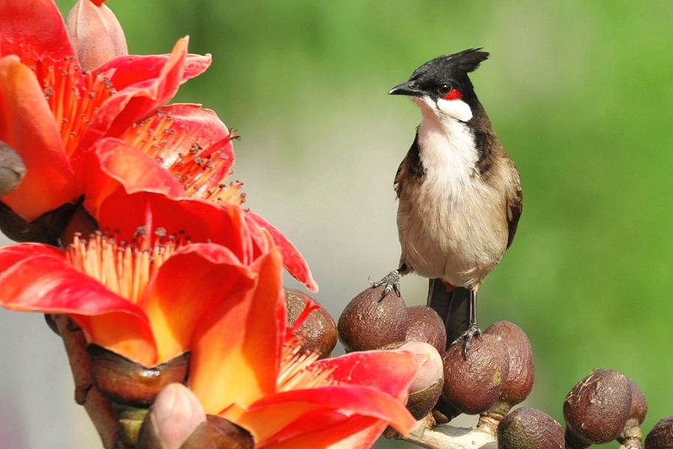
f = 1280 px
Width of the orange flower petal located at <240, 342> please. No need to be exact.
Around 0.04m, I'd say.
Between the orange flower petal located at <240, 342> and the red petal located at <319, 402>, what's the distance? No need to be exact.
Roughly 0.05m.
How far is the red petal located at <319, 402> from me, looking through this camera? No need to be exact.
It's about 0.56m away.
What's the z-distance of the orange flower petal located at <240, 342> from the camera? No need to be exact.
0.57m or so.
